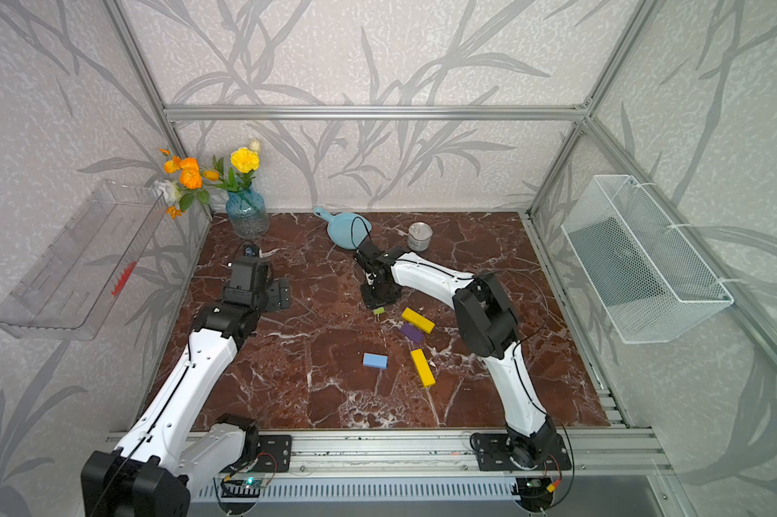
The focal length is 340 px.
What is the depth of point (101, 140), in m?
0.761
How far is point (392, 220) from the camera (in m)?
1.215
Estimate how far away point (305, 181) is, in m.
1.179
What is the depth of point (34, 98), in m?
0.603
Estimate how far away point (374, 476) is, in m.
0.730
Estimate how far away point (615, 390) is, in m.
0.886
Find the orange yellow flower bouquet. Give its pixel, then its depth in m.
(194, 183), 0.809 m
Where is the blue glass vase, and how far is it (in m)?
(247, 212), 1.074 m
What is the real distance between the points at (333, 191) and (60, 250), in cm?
76.8
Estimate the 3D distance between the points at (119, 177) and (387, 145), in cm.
73.0
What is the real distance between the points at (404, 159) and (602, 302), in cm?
66.6
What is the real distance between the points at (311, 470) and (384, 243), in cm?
66.1
